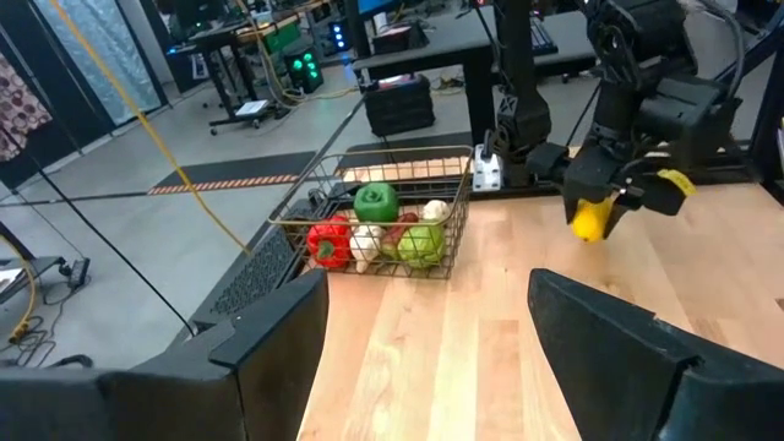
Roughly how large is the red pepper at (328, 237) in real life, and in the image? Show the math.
Actual size: about 7.8 cm
Edges: (328, 219), (328, 267)
Size in the image = 267 - 219 = 48 px
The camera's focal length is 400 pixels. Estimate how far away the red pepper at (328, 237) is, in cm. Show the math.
Depth = focal length * actual size / size in the image = 400 * 7.8 / 48 = 65.0 cm
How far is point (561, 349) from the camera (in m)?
0.091
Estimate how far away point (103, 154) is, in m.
4.779
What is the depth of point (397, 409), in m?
0.436
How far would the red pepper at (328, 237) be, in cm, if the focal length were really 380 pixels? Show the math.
Depth = focal length * actual size / size in the image = 380 * 7.8 / 48 = 61.8 cm
